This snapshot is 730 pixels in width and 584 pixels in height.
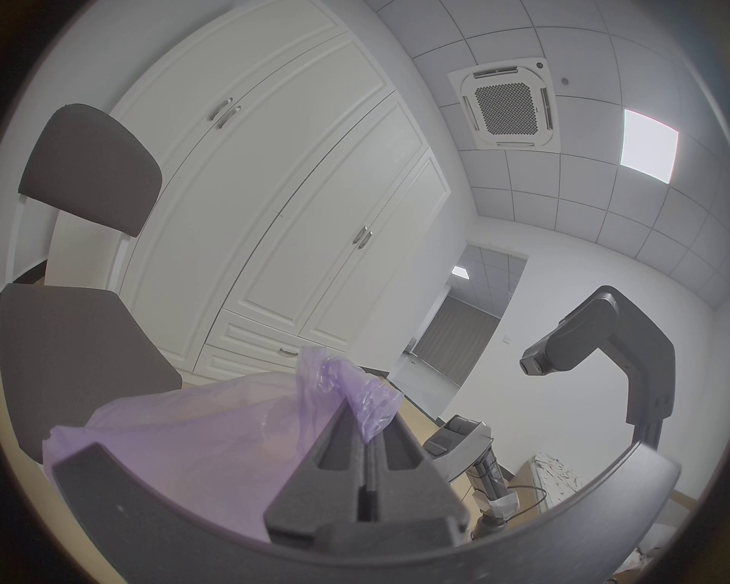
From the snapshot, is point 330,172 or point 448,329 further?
point 448,329

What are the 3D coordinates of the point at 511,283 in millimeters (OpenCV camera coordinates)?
(3299, -214, 3783)

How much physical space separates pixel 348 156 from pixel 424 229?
0.68 m

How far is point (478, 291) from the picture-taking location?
5.31 metres

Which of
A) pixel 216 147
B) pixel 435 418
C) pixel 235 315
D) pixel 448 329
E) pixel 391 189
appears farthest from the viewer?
pixel 448 329

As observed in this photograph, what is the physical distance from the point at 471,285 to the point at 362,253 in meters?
5.30

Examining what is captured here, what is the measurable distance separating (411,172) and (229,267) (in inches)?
41.22

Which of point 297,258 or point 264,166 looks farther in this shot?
point 297,258

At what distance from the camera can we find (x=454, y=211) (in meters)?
2.33

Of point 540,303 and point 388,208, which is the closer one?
point 388,208

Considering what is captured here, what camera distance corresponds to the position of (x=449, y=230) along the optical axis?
2402 mm

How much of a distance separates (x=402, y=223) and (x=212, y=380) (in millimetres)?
1294

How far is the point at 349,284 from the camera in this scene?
1.05 metres

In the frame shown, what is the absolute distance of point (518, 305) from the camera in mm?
1981

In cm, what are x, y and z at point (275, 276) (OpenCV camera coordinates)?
(-37.9, -6.8, 79.5)

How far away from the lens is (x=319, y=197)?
2.547 feet

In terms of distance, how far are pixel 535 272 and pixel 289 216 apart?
107.15 inches

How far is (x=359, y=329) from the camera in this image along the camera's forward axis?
1215mm

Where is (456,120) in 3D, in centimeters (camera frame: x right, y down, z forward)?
(100.0, -187.3, 158.4)

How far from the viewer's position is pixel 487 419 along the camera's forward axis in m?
1.72

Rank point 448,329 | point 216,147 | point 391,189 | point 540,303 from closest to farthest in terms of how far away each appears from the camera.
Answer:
point 216,147 < point 391,189 < point 540,303 < point 448,329

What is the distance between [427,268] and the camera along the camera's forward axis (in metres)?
2.40

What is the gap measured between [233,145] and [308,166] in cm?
29.8
